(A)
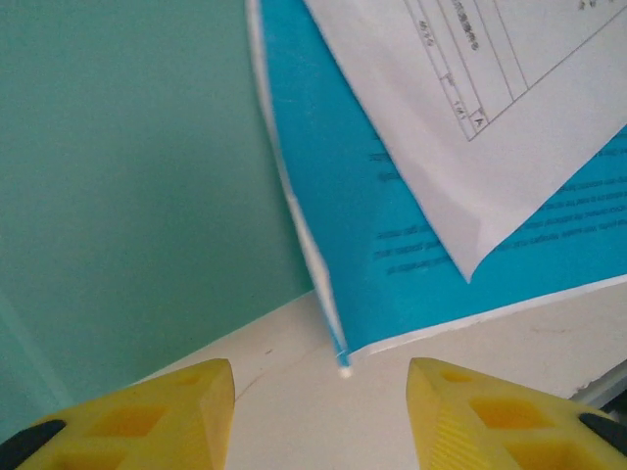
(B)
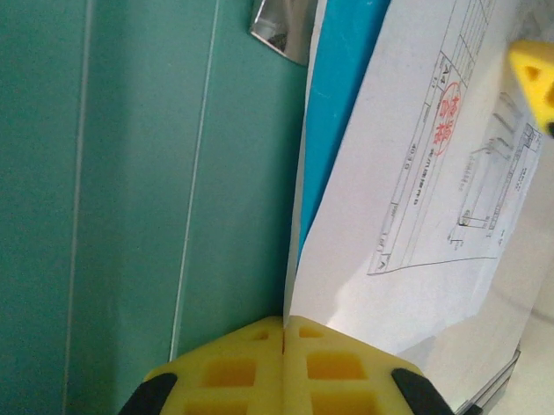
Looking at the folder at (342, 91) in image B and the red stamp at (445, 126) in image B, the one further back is the red stamp.
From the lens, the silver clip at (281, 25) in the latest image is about 7 centimetres away.
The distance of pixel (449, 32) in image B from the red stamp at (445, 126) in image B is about 3 centimetres.
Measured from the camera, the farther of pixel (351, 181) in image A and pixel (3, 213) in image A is pixel (351, 181) in image A.
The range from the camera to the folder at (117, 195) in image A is 10 centimetres.
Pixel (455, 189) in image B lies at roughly 16 centimetres from the camera.
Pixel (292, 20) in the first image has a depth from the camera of 11 centimetres.
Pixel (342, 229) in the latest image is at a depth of 10 centimetres.
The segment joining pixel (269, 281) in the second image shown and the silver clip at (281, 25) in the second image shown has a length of 6 centimetres.
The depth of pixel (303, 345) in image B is 7 centimetres.
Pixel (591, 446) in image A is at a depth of 6 centimetres.
